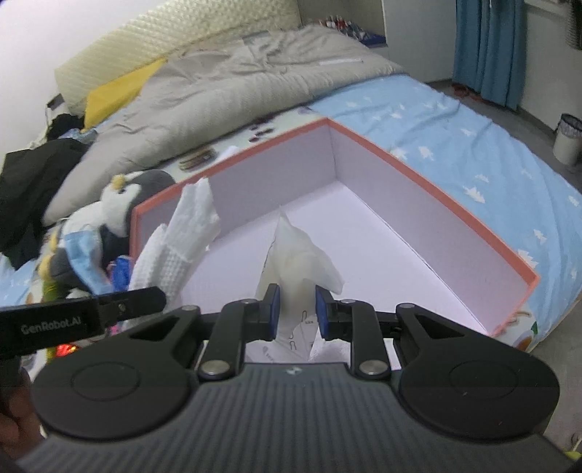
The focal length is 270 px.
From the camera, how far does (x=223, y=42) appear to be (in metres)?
1.477

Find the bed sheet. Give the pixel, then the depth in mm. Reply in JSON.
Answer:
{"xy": [473, 146], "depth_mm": 444}

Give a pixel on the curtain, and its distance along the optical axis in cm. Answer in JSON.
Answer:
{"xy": [487, 47], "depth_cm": 125.9}

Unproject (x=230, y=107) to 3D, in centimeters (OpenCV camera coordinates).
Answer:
(-15.9, -28.8, 60.6)

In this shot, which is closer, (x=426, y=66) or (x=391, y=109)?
(x=391, y=109)

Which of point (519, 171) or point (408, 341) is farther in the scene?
point (519, 171)

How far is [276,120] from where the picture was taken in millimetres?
644

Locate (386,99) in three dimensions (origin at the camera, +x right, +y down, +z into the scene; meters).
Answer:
(0.238, -0.329, 0.625)

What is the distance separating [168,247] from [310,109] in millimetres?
581

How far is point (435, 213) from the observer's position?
0.813 ft

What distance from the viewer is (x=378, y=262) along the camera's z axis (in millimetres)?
326

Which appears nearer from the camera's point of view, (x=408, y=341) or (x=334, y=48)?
(x=408, y=341)

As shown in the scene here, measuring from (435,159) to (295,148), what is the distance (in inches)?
10.26

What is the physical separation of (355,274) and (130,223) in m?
0.353

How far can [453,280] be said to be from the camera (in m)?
0.262

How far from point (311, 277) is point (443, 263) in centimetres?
20.7

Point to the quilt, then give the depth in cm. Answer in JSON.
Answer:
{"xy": [236, 80], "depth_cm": 64.5}

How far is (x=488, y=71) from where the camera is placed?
1.377m

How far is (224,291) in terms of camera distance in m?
0.349

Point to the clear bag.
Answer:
(298, 262)

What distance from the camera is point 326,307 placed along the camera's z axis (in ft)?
0.341
